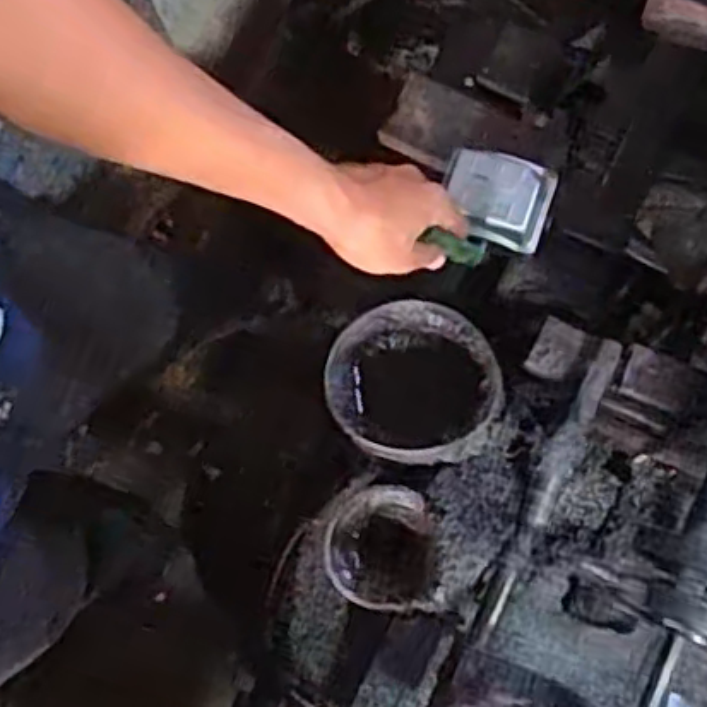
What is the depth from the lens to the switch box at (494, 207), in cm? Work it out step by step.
Edge pixels: (444, 179), (548, 216)
Actual span across the view ≈ 8.6 cm
Span in pixels = √((548 − 444)² + (216 − 179)²) = 110 px
Focal length ≈ 950 px
Distance from the camera = focal length × actual span ÷ span in pixels = 950 × 8.6 ÷ 110 = 74.3 cm
